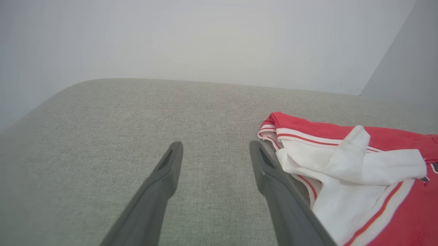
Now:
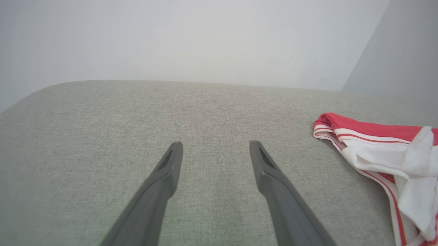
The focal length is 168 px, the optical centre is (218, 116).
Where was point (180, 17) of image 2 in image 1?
[202, 20]
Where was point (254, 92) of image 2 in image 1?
[273, 94]
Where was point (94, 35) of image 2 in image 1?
[121, 36]
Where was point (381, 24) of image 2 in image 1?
[404, 28]
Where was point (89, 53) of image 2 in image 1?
[115, 53]
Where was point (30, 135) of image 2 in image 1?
[70, 126]
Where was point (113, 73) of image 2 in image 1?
[136, 72]
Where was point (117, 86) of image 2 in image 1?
[144, 84]
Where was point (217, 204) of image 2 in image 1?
[244, 195]
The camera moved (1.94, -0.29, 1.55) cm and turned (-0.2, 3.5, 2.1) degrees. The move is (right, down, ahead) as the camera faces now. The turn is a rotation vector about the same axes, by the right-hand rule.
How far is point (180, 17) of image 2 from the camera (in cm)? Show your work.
In image 1: (202, 20)
Lens distortion: small
Corrected for the turn = (202, 20) rotated by (0.2, -3.5, -2.1) degrees = (188, 19)
Shift in x = 188 - 180 = 8 px, too small to triangulate
Estimated depth ~ 47.6 cm
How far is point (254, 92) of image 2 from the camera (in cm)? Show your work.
In image 1: (273, 94)
Lens distortion: small
Corrected for the turn = (273, 94) rotated by (0.2, -3.5, -2.1) degrees = (261, 92)
Shift in x = 261 - 254 = 7 px, too small to triangulate
Estimated depth ~ 34.4 cm
